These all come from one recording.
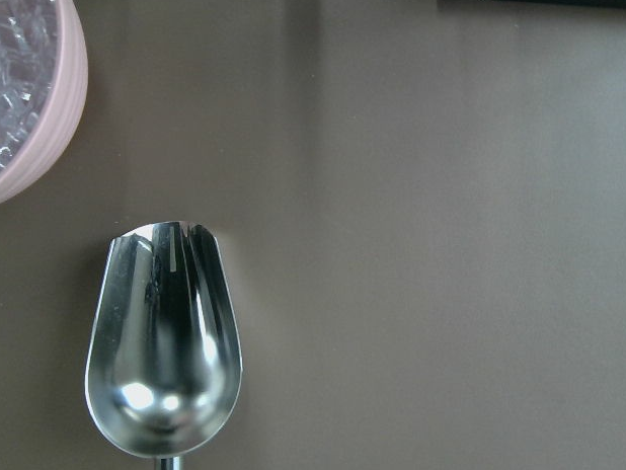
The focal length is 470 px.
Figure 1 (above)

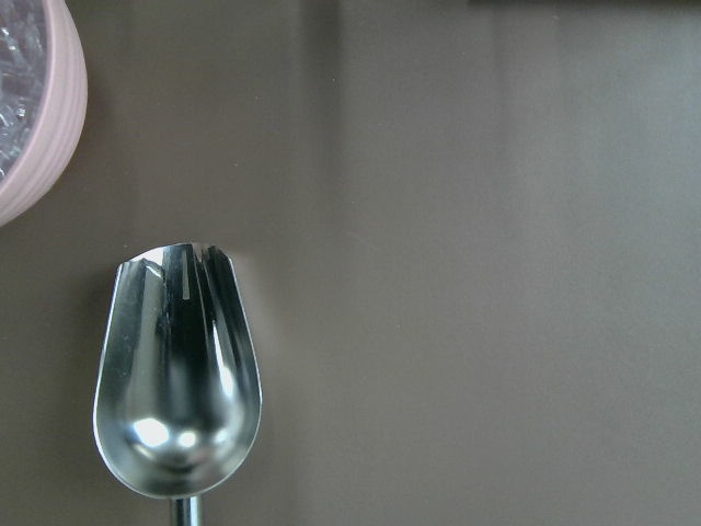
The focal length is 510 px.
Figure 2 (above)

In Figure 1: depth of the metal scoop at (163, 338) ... 11.9 inches.
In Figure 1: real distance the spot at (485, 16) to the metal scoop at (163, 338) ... 12.2 inches.
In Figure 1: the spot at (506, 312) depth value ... 12.9 inches.
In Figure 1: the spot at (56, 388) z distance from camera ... 12.8 inches.
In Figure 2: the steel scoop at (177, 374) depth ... 11.9 inches.
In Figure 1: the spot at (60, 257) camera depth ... 12.8 inches.
